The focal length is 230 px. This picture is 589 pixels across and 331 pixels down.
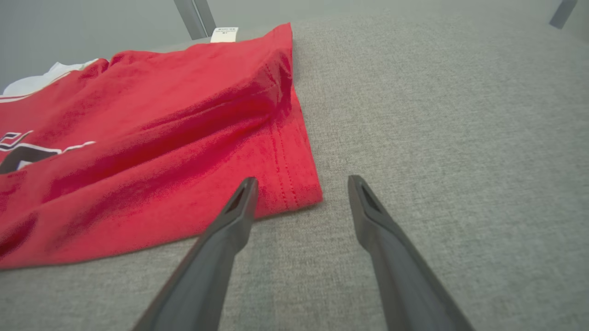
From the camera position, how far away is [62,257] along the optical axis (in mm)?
115

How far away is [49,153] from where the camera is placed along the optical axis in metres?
0.159

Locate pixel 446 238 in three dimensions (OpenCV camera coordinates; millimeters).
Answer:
(69, 34, 101)

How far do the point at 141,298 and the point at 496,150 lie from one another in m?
0.198

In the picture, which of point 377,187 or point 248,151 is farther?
point 248,151

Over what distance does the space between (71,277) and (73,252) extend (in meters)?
0.013

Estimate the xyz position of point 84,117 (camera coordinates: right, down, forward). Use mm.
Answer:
(-176, -40, 185)

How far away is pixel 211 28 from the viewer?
0.587 meters

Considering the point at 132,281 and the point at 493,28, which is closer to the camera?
the point at 132,281

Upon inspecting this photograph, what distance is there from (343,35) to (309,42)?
0.123 feet

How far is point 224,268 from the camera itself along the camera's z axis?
0.234 feet

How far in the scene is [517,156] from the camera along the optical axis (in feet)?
0.400

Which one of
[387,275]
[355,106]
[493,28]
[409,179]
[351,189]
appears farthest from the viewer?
[493,28]

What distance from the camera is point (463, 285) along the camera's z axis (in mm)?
90

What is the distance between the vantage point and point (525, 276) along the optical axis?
89 millimetres

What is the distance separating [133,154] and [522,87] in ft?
0.877

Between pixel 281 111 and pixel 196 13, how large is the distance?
57.2 centimetres

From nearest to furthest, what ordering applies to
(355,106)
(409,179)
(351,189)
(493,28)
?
(351,189)
(409,179)
(355,106)
(493,28)

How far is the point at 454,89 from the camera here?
16.0 centimetres

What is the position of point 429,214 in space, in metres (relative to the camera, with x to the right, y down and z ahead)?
(0.065, 0.024, 0.108)

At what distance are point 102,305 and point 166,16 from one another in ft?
2.168

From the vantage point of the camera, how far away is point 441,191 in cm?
11.4

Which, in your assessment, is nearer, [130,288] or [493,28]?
[130,288]
